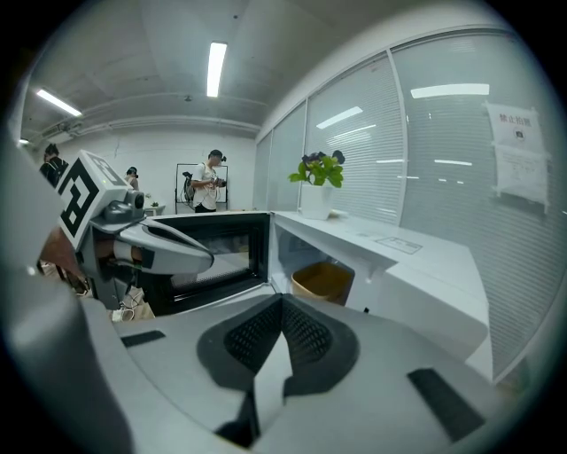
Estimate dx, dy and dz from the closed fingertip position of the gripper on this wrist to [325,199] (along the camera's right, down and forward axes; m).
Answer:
(0.087, -0.107, 0.145)

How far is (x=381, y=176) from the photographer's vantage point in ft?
2.436

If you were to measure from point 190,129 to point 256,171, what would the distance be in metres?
1.930

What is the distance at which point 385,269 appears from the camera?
101 millimetres

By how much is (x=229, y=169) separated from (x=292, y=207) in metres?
2.197

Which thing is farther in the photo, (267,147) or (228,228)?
(267,147)

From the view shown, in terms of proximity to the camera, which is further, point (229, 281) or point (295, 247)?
point (295, 247)

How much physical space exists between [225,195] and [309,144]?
2317mm

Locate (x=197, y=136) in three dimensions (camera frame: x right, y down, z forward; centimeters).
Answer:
(-203.0, -208.5, 242.7)

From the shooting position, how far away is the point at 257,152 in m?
3.012

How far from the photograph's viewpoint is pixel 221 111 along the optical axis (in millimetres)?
2288

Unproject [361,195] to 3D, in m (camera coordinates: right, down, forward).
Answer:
(0.564, -0.231, 0.894)

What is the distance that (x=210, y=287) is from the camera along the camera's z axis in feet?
1.015

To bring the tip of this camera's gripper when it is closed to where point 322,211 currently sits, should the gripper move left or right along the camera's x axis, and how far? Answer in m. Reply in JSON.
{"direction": "right", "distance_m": 0.082}

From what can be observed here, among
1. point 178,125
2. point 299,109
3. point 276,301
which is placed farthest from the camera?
point 178,125

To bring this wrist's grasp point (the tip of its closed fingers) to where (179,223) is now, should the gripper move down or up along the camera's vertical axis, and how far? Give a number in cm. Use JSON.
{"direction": "up", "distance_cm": 6.1}

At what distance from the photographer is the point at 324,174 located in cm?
25.8

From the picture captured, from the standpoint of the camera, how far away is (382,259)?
106 mm

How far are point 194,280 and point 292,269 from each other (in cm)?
30.4

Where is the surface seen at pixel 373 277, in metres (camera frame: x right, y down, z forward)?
(0.088, 0.051, 0.114)

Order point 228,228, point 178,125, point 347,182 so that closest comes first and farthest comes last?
point 228,228, point 347,182, point 178,125

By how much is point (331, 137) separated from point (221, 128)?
2.933 meters

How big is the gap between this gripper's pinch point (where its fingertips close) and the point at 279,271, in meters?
0.337

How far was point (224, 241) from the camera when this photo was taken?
1.064 ft

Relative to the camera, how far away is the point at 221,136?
2671 mm

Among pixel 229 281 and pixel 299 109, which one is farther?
pixel 299 109

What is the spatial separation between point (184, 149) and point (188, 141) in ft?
0.678
